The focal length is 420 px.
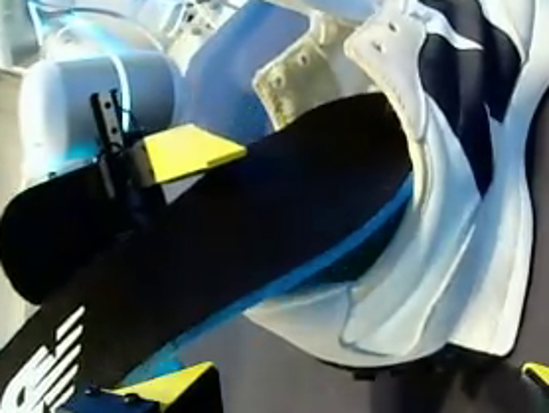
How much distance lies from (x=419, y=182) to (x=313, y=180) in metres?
0.037

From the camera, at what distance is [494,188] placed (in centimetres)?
16.0

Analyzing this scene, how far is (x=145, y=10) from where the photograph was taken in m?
3.598

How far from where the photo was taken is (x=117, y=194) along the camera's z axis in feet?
0.706

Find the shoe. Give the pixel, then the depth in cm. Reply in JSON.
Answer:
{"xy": [455, 125], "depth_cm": 14.8}

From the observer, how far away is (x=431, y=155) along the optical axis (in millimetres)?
138

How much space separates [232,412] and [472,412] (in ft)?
0.957

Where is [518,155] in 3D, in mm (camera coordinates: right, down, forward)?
(112, -25, 170)

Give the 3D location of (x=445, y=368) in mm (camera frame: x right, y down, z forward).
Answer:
(87, 87, 196)

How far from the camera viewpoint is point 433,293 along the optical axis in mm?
146

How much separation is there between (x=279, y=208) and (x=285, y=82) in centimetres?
8.0

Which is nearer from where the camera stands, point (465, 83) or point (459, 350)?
point (465, 83)

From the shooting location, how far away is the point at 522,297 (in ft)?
0.529

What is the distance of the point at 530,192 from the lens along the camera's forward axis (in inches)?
6.94

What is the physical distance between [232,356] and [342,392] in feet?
0.609

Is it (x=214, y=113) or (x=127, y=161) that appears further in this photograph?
(x=214, y=113)

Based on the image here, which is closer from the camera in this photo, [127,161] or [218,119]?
[127,161]

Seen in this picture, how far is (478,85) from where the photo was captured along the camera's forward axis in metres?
0.154
